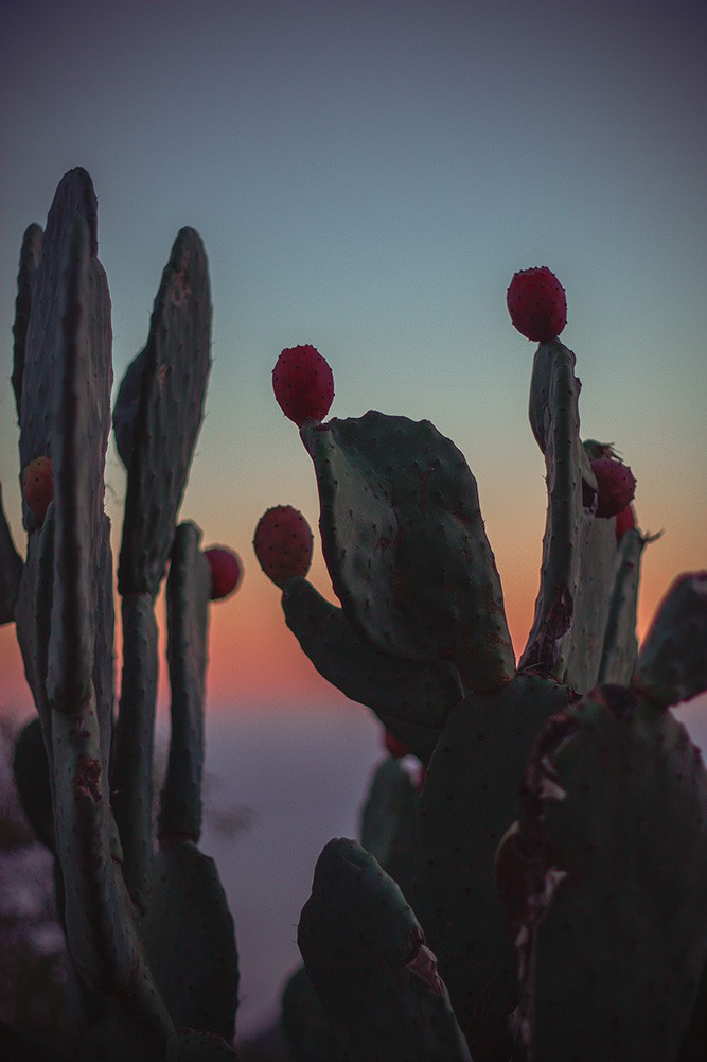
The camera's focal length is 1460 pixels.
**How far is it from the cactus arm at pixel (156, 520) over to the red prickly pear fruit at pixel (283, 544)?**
Best guess: 133 mm.

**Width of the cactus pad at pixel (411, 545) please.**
About 129 mm across.

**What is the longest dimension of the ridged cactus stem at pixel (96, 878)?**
About 245 mm.

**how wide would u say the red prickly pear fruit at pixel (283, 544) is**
Close to 54 mm.

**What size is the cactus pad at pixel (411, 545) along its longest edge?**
Approximately 239 mm.

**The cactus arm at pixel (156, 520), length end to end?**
My estimate is 620 mm.

